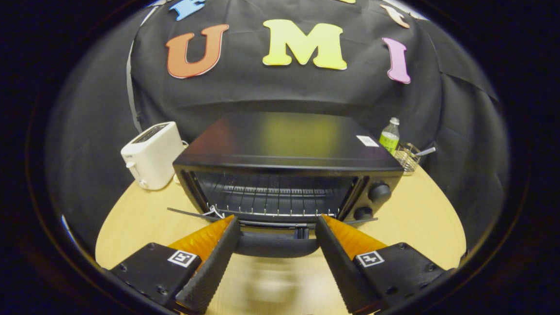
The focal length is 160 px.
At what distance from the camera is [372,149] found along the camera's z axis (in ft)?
0.689

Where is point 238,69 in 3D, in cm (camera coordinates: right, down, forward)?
(-16.4, -39.7, 50.3)

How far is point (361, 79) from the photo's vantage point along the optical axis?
0.518 m

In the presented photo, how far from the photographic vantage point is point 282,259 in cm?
22.2

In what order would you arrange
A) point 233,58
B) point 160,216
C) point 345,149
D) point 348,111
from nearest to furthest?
1. point 345,149
2. point 160,216
3. point 233,58
4. point 348,111

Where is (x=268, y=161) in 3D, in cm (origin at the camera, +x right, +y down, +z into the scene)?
(-1.3, 0.5, 18.0)

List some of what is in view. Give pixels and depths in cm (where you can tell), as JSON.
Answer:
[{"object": "black toaster oven", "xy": [285, 143], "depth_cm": 22.0}, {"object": "wire basket", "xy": [407, 156]}, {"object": "wooden table", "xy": [426, 215]}, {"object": "wire rack", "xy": [271, 196]}, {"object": "white slot toaster", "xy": [152, 152], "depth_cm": 30.9}, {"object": "small green-labelled bottle", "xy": [390, 135], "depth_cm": 36.8}]

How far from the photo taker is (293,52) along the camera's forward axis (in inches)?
18.75

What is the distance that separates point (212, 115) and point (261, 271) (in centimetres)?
63.1

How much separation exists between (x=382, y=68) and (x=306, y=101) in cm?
43.7

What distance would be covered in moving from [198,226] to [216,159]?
0.217 metres

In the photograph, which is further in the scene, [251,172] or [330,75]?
[330,75]

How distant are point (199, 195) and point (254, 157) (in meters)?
0.138

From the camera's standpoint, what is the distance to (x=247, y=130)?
0.848 feet

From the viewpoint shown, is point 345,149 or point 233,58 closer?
point 345,149

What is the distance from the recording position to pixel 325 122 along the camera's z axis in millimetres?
305

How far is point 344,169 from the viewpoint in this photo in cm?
17.1

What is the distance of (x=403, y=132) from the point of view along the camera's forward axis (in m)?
0.631
